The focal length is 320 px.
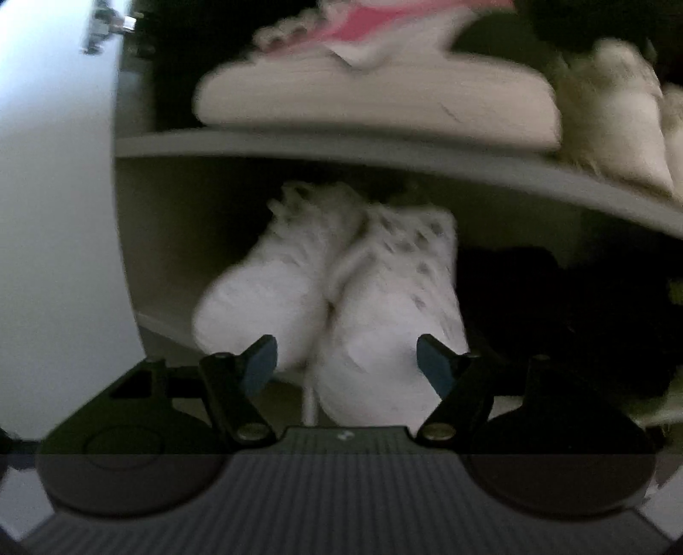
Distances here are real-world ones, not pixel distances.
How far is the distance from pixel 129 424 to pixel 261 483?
35 millimetres

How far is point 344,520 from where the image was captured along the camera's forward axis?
3.8 cm

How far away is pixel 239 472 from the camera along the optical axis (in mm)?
46

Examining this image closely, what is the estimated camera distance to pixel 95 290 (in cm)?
18.7

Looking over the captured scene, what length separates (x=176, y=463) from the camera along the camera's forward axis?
0.045 metres

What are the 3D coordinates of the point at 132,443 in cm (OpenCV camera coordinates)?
(-4.4, 3.4, 4.7)

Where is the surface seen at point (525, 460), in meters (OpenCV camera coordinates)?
(0.033, 0.034, 0.045)

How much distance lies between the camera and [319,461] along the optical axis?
5.0 cm

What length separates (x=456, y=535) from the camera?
0.032 metres

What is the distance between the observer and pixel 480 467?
45 millimetres

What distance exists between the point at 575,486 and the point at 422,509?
28mm

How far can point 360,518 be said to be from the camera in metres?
0.038

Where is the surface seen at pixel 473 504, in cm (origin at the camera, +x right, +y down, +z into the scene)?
(2.0, 3.6, 3.7)

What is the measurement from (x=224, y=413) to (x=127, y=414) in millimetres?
24

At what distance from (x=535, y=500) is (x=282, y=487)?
0.138 ft

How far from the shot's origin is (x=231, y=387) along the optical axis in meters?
0.076

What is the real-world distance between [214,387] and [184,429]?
2.0 centimetres
